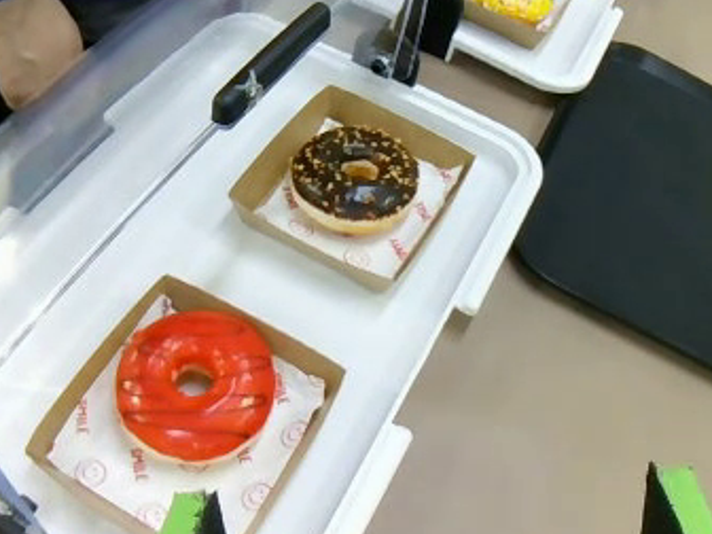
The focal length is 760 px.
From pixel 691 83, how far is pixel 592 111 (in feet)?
0.452

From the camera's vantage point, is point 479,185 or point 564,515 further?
point 479,185

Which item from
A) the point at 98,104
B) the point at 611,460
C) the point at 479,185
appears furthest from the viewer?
the point at 479,185

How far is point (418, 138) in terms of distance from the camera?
1.934 ft

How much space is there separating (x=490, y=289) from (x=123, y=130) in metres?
0.279

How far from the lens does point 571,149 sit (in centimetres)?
64.2

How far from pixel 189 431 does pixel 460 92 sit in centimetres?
39.9

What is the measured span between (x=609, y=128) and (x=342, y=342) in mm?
345

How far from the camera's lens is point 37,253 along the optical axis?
35.7 cm

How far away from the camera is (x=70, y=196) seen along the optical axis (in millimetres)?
385

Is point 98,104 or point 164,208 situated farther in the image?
point 164,208

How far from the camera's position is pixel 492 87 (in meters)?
0.673

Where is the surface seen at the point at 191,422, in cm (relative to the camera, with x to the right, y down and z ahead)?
(-9.1, 8.5, 41.0)

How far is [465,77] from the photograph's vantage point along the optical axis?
26.65 inches

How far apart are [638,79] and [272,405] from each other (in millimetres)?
514

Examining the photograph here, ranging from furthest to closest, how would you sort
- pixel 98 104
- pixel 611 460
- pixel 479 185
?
pixel 479 185
pixel 611 460
pixel 98 104

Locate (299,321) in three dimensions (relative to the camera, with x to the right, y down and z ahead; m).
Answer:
(-0.037, 0.035, 0.499)

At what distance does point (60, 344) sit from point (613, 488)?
0.370 m

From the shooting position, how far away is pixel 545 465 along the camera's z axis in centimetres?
47.1

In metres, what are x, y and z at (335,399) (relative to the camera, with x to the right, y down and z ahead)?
(-0.013, 0.081, 0.465)

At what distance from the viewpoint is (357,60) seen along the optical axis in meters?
0.620

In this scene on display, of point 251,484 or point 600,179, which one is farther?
point 600,179

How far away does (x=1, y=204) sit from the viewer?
348 mm
